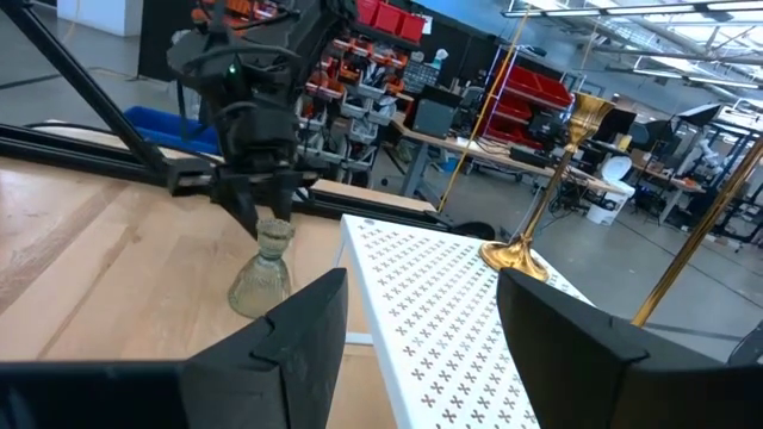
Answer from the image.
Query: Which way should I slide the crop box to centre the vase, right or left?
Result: left
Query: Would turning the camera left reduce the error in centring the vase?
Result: yes
